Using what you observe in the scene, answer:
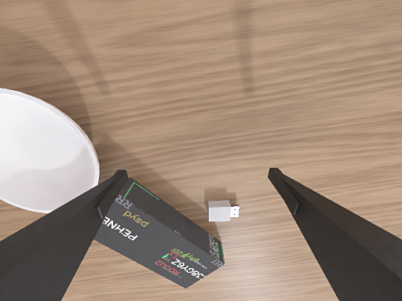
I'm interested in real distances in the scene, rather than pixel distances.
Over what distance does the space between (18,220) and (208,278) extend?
0.234 metres

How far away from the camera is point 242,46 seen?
112mm

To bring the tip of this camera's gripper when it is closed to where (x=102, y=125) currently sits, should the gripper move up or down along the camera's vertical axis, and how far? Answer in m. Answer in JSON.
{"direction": "up", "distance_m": 0.038}

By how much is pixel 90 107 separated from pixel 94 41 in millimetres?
46

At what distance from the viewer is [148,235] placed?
14.6 centimetres

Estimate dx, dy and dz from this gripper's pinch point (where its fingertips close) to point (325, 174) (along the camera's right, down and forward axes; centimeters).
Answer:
(12.3, 0.7, 4.1)

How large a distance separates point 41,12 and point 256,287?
362 mm

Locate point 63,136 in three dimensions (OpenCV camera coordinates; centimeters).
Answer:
(-11.3, -1.1, 13.1)

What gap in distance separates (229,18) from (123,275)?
11.88 inches

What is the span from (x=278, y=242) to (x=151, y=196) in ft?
0.531

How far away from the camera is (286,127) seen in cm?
13.6

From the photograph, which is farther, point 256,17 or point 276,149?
point 276,149

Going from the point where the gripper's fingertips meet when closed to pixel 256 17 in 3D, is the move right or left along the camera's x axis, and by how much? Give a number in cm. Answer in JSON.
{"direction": "right", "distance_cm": 3.9}

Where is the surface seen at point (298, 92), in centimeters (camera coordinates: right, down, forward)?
(7.7, -4.5, 12.5)

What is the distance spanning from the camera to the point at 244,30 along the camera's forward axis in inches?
4.27

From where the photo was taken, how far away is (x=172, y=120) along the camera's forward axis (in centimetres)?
13.2

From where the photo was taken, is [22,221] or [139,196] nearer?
[139,196]

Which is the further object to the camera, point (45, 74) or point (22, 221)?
point (22, 221)

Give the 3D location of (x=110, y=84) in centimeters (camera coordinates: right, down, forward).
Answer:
(-6.8, -5.0, 12.0)

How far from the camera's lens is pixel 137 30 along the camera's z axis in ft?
0.352

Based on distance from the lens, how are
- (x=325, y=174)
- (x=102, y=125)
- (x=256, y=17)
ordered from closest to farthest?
(x=256, y=17) < (x=102, y=125) < (x=325, y=174)

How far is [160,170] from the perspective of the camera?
0.493 ft

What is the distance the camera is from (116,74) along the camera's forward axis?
4.63 inches

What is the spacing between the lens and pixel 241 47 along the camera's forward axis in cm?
11.2

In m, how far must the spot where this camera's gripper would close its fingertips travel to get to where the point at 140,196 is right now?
0.066

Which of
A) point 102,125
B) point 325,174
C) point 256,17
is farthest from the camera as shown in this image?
point 325,174

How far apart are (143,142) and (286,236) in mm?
193
